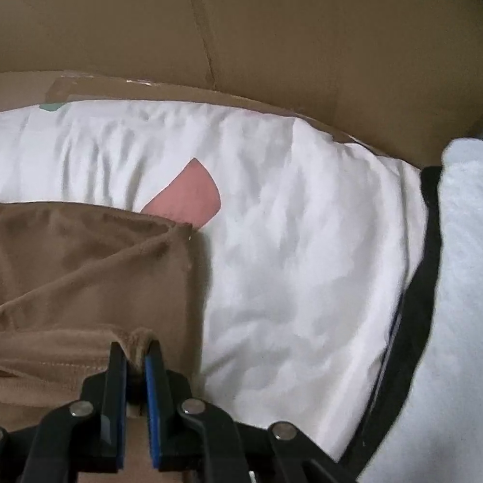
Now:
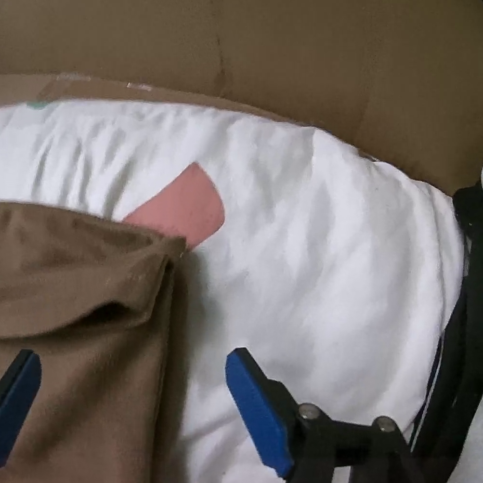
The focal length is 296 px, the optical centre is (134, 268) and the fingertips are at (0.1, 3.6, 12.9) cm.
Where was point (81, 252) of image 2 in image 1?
[113, 240]
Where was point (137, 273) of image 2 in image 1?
[160, 254]
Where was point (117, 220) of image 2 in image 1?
[137, 211]
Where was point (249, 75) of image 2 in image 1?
[236, 70]
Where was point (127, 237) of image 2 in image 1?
[147, 224]
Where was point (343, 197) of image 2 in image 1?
[316, 178]
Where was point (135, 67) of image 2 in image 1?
[134, 64]
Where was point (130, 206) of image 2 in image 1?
[146, 198]
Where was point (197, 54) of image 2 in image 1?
[188, 55]
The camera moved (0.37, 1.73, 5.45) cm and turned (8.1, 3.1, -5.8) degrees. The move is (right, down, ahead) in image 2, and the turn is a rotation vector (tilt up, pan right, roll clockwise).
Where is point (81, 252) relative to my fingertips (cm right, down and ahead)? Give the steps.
Same point in image 1: (113, 240)
Lens distortion: small
With the camera's turn undone = (113, 240) rotated by (-8.1, -3.1, 5.8) degrees = (98, 279)
Disparity in y = 279 - 252 = 27 px
Pixels from centre = 279 - 268 = 11 px
Depth = (focal length * move down - pixels from centre * move ahead) / disparity = (296 * 1.73 - 11 * 5.45) / 27 = (512.08 - 59.95) / 27 = 452.13 / 27 = 16.7 cm
Right of the camera = (x - centre x) * depth / focal length = (81 - 134) * 16.7 / 296 = -3.0 cm
Down from the camera = (y - centre y) * depth / focal length = (252 - 268) * 16.7 / 296 = -0.9 cm
From the fingertips = (right, down, depth) - fingertips = (-3.0, -0.9, 16.7) - (0.1, 3.6, 12.9) = (-3.1, -4.5, 3.8) cm
Between the fingers? no
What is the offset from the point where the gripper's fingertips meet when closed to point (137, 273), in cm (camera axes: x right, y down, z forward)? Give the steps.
Same point in image 1: (160, 254)
Lens distortion: small
With the camera's turn undone = (160, 254) rotated by (-8.1, -3.1, 5.8) degrees = (143, 298)
Disparity in y = 298 - 273 = 25 px
Pixels from centre = 298 - 268 = 30 px
Depth = (focal length * move down - pixels from centre * move ahead) / disparity = (296 * 1.73 - 30 * 5.45) / 25 = (512.08 - 163.5) / 25 = 348.58 / 25 = 13.9 cm
Right of the camera = (x - centre x) * depth / focal length = (137 - 134) * 13.9 / 296 = 0.1 cm
Down from the camera = (y - centre y) * depth / focal length = (273 - 268) * 13.9 / 296 = 0.2 cm
From the fingertips = (right, down, depth) - fingertips = (0.1, 0.2, 13.9) - (0.1, 3.6, 12.9) = (0.0, -3.4, 1.0) cm
Between the fingers? no
